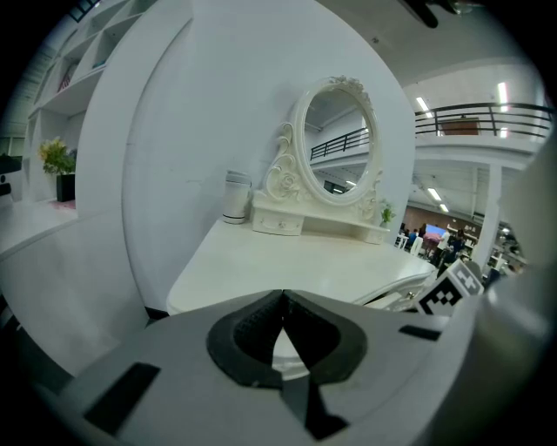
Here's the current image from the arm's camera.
How far is the white jar near (x=236, y=196) from where the picture was taken?
Answer:
Roughly 0.432 m.
I need the actual distance from the white jar near (x=236, y=196) to the surface at (x=352, y=138), not the on-screen one.
Answer:
Roughly 0.676 m.
In three-dimensional space, how far apart are the surface at (x=297, y=180) and the surface at (x=202, y=142)?
Answer:
Roughly 0.421 m.
What depth does the camera see the surface at (x=202, y=142) at?
Answer:
Roughly 0.431 m.
